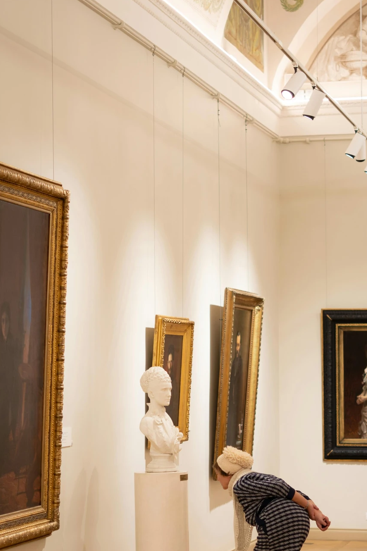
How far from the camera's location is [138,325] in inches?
421

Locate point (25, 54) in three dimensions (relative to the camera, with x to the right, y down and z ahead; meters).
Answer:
(-1.29, -1.80, 8.69)

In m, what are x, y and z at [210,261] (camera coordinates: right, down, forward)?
(0.34, -0.18, 13.02)

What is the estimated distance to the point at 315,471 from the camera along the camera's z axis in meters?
16.0

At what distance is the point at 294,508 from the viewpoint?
8.94 metres

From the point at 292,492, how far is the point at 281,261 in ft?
25.8

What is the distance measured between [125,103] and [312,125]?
21.4 feet

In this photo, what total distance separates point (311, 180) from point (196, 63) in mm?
4482

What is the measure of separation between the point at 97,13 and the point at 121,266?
242 cm

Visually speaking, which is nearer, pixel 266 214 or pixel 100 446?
pixel 100 446

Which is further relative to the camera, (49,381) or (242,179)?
(242,179)

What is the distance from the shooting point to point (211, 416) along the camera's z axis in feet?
42.2

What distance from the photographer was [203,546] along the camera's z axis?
1247cm

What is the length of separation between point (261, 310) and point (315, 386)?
7.91 ft

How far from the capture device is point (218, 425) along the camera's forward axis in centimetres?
1290

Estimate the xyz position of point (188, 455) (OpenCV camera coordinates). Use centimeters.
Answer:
(6, 210, 1200)

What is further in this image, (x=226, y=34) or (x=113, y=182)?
(x=226, y=34)

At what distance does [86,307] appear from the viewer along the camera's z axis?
952cm

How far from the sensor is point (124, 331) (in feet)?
33.9

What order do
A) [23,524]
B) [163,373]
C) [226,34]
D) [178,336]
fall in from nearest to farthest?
[23,524] → [163,373] → [178,336] → [226,34]

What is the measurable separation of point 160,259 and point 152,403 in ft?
6.88

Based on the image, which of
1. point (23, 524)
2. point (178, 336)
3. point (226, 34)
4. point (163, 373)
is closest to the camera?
point (23, 524)

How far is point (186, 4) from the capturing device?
41.9ft
